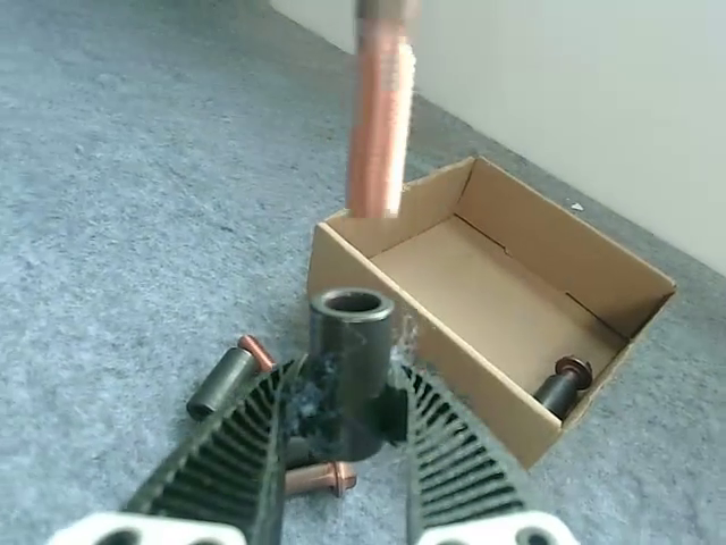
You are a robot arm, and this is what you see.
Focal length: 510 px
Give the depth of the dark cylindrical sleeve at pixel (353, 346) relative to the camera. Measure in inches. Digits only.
4.0
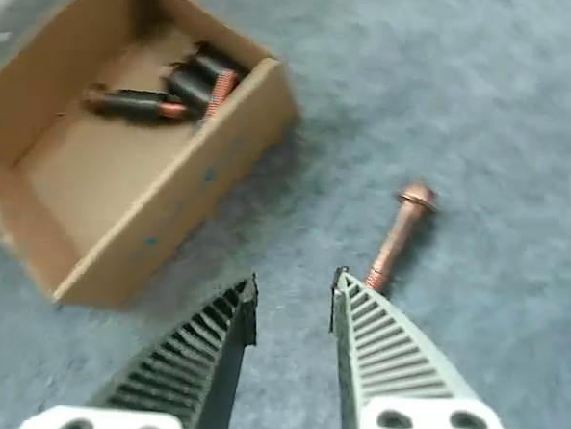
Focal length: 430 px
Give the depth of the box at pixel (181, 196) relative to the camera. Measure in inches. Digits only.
8.5
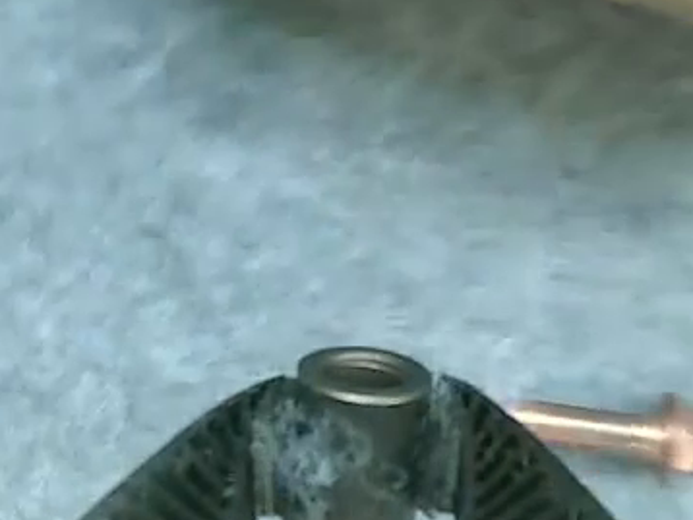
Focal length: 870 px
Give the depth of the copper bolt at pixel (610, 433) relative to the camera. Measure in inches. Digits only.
7.6
